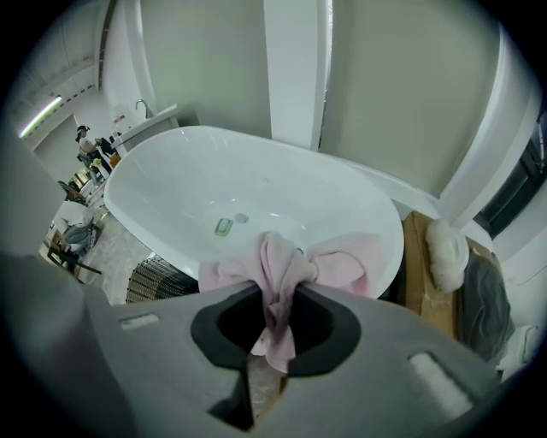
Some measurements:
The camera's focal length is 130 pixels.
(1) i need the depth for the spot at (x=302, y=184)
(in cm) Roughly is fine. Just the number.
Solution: 67
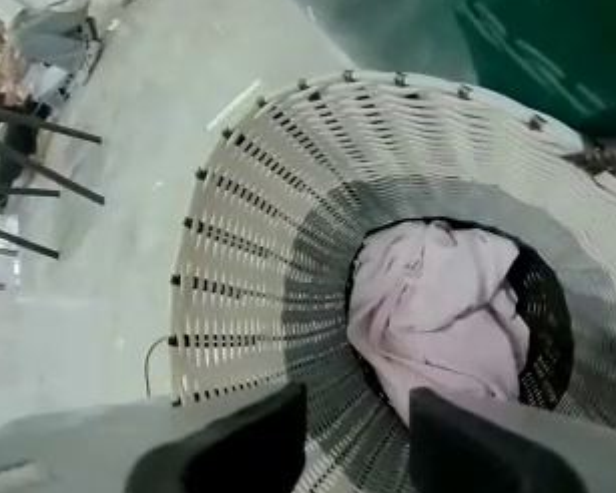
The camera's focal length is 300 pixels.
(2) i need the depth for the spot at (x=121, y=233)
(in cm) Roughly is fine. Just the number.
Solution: 96
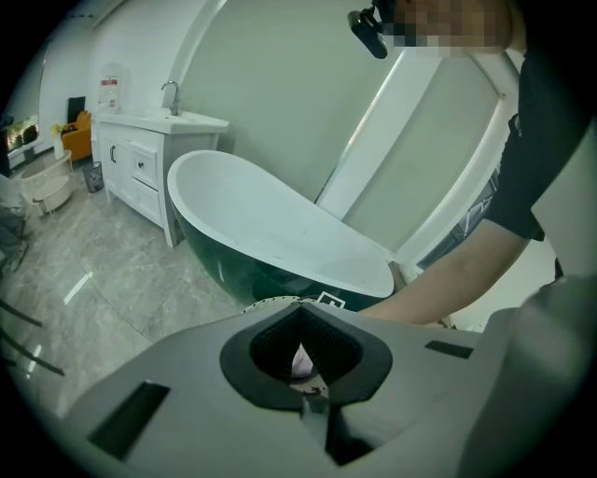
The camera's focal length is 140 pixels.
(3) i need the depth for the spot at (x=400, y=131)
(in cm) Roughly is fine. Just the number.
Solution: 68
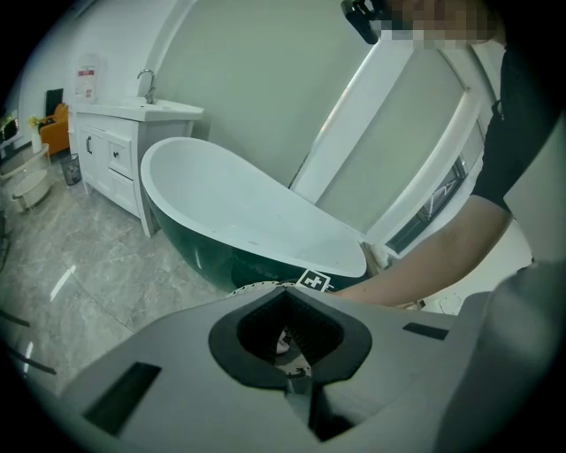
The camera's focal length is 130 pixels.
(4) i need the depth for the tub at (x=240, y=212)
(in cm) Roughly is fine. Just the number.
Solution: 99
